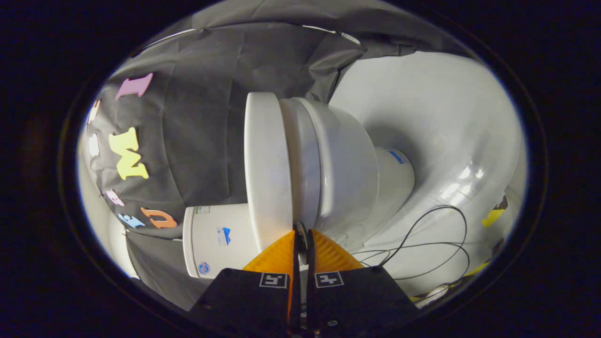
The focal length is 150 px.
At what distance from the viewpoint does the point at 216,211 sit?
517 mm

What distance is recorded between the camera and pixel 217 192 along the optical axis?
984 mm

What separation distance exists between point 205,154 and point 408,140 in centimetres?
104.1

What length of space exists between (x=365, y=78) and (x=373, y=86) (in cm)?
8.5

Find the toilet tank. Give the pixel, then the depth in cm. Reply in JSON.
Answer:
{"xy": [214, 239], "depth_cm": 40.7}

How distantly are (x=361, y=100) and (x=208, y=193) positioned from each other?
3.854 ft

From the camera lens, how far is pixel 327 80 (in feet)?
2.371

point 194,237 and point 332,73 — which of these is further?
point 332,73

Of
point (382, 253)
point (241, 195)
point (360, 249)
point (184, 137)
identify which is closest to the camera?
point (382, 253)

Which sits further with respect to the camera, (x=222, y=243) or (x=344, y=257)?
(x=222, y=243)

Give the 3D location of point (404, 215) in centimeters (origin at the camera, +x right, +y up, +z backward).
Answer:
(33.7, -17.3, -40.8)

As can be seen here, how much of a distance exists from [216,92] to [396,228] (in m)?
1.131

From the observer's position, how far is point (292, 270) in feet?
0.252

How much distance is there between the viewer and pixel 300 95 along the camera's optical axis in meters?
0.852

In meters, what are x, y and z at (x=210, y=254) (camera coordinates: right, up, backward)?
(-0.312, -0.318, -0.348)

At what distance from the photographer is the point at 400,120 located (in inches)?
16.13

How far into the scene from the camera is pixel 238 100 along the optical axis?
73.3 cm

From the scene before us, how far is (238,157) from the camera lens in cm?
94.2
